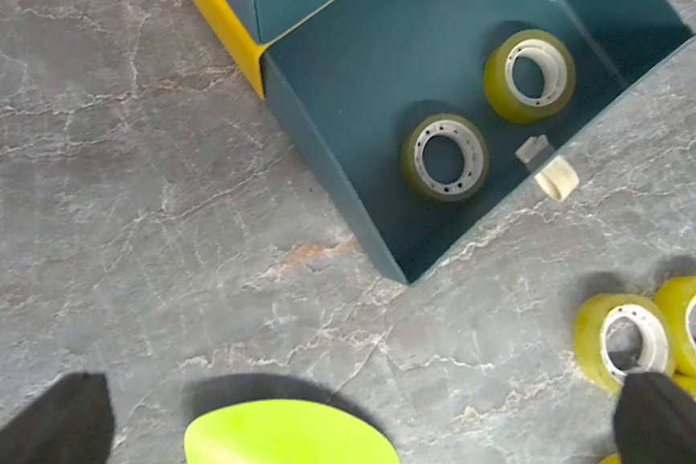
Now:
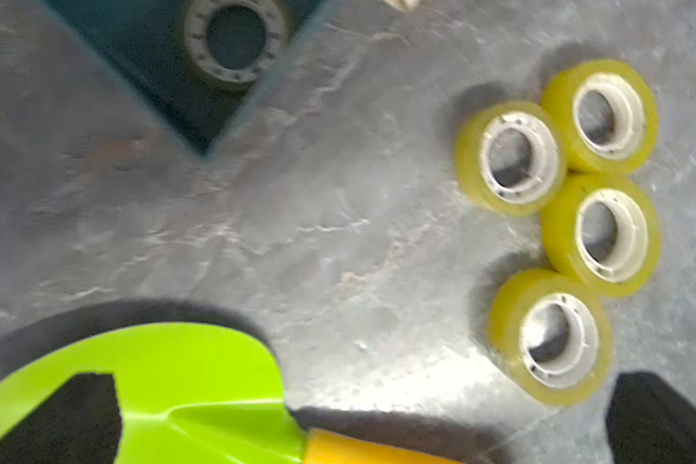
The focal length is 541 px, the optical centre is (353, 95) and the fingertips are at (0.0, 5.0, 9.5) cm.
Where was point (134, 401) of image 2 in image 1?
out of view
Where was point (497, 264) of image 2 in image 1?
[600, 439]
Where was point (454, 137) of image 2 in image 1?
[576, 313]
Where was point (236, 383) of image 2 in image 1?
out of view
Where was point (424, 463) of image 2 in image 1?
out of view
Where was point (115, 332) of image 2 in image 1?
[280, 402]
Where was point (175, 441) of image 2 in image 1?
out of view
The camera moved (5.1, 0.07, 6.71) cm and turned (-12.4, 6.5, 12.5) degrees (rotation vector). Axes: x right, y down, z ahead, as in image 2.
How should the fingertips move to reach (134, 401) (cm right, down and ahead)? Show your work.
In image 1: out of view, so can't triangulate
Depth by eye: about 19.9 cm
Right of the camera: about -8.1 cm
Down from the camera: about 10.6 cm
Offset = (right, down, depth) - fingertips = (-8.1, 10.6, 19.9) - (0.0, 5.0, 9.5) = (-8.1, 5.6, 10.4) cm
Would the fingertips close on that exact spot? no
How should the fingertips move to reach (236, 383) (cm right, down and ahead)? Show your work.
In image 1: out of view, so can't triangulate
Depth by eye: about 20.8 cm
Right of the camera: about -4.5 cm
Down from the camera: about 10.4 cm
Offset = (right, down, depth) - fingertips = (-4.5, 10.4, 20.8) - (0.0, 5.0, 9.5) = (-4.5, 5.4, 11.3) cm
Would the fingertips close on that exact spot? no
